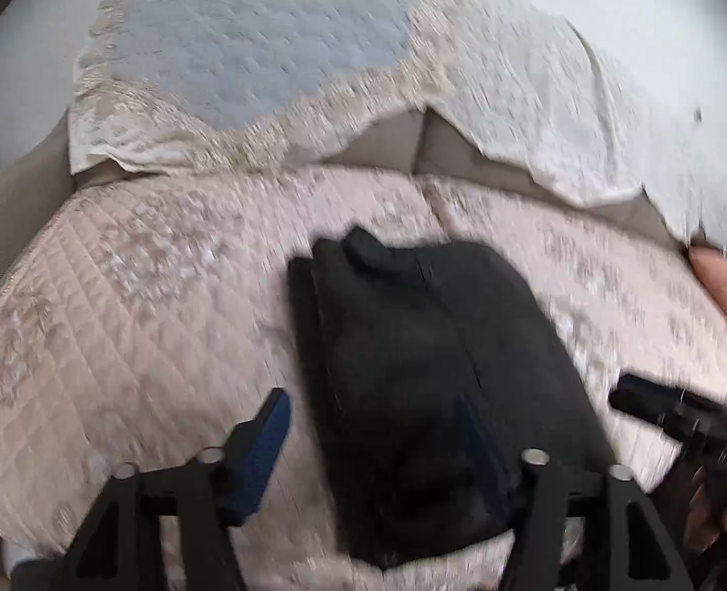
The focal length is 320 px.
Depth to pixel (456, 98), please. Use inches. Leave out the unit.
19.9
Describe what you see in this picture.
A dark folded garment lies on a pink quilted, floral-patterned cover on a sofa, with black gripper fingers in the foreground and lace-edged covers draped behind.
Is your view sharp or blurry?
Somewhat blurry
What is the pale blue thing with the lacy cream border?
A quilted cover draped over the sofa back
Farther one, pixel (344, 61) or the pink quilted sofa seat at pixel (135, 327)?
pixel (344, 61)
